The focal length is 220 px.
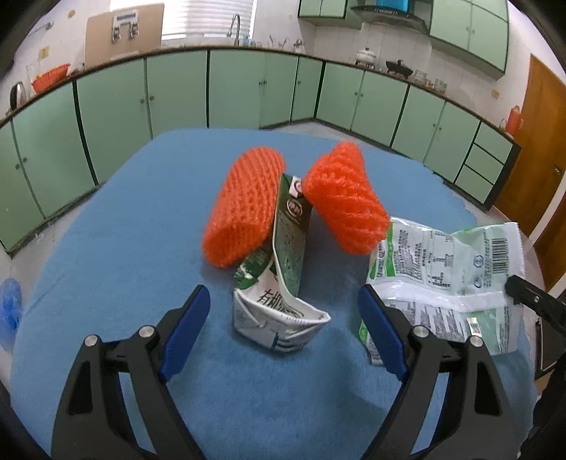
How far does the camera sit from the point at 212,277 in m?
0.154

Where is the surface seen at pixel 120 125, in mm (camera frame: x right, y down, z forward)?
(-957, -624, 873)

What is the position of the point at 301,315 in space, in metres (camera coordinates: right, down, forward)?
(0.009, 0.044, 0.108)

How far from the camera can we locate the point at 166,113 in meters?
1.073

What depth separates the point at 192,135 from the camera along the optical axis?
36.1 cm

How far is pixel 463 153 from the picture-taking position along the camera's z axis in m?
1.344

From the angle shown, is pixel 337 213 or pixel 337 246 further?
pixel 337 246

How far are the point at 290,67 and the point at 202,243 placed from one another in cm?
203.2

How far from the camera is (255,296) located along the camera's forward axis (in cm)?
11.5

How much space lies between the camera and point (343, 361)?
118 millimetres

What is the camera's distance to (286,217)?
0.141m

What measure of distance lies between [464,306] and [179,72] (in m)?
1.547

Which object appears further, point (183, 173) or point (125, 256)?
point (183, 173)

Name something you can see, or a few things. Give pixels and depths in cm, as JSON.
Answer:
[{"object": "blue table cloth", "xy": [124, 247], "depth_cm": 16.0}]

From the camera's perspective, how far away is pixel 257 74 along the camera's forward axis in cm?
136.1

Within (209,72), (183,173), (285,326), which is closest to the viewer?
(285,326)

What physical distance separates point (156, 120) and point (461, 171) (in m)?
2.433

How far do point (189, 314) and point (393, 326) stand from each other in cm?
8.8
